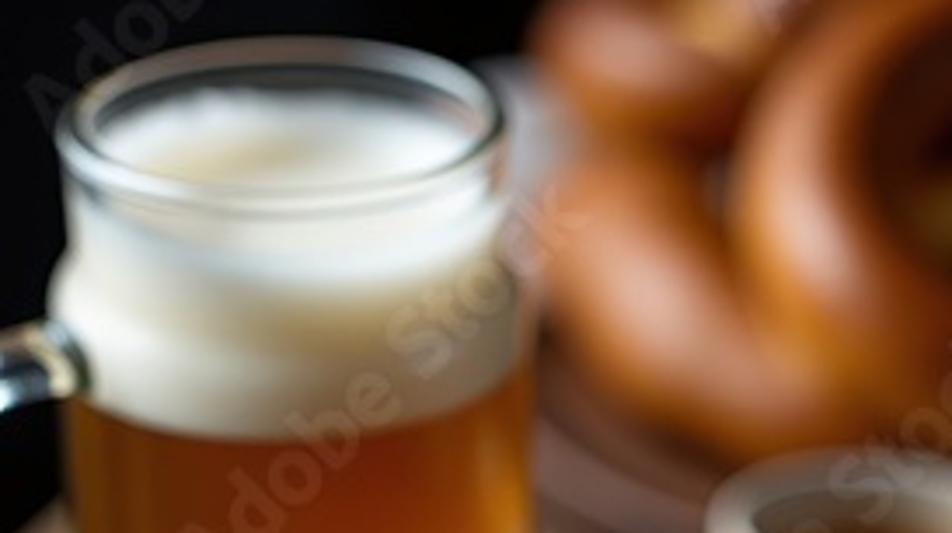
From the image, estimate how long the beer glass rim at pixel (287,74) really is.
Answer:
7.7 centimetres.
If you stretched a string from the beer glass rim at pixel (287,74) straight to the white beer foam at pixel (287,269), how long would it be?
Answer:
6.3 centimetres.
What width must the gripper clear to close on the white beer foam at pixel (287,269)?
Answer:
7.3 centimetres.
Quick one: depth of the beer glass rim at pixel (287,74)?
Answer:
68.4 centimetres.
